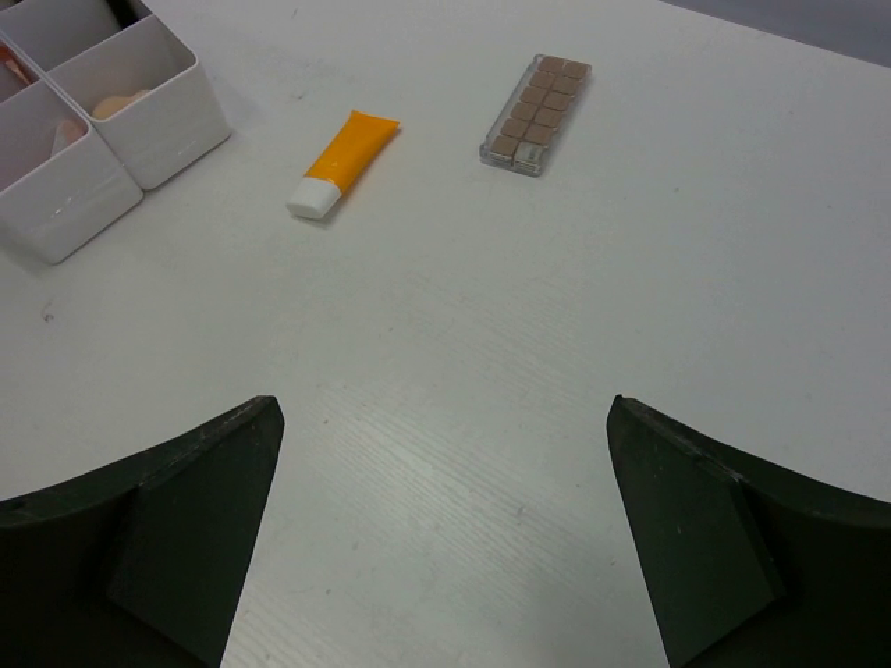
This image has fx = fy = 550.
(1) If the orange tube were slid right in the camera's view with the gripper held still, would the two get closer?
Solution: yes
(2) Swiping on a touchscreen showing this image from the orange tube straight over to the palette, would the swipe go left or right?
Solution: right
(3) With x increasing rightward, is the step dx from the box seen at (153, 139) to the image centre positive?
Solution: yes
